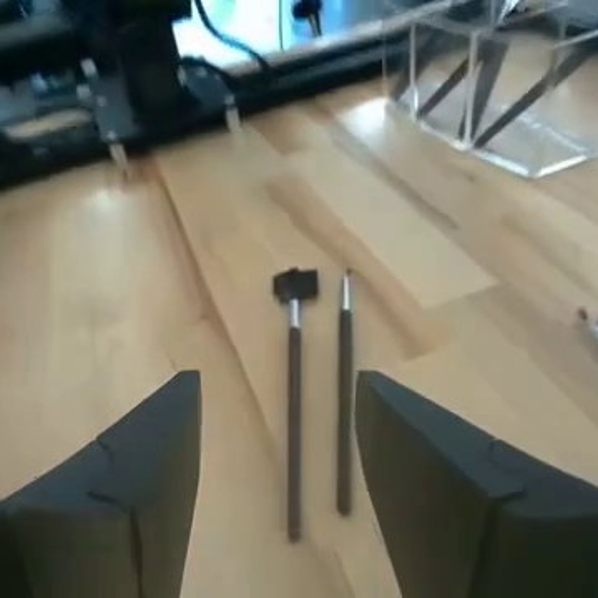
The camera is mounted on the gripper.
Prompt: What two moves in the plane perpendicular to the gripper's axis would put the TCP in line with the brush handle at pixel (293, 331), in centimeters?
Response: 2 centimeters right, 5 centimeters down

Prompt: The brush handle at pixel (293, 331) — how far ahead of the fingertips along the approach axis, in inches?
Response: 6 inches

